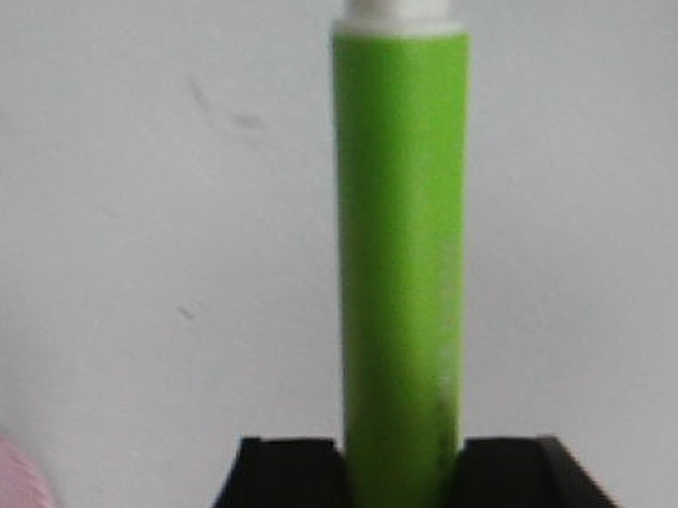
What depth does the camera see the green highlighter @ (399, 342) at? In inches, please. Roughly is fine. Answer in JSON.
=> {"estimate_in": 4}
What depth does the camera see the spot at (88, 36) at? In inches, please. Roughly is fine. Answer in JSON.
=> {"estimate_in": 12}
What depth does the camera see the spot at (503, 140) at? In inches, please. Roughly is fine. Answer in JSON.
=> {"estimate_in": 11}
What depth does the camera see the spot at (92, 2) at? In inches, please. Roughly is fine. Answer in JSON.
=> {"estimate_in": 12}
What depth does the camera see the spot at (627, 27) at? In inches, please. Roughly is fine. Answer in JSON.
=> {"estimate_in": 11}
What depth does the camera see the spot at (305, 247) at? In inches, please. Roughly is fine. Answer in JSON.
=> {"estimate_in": 11}
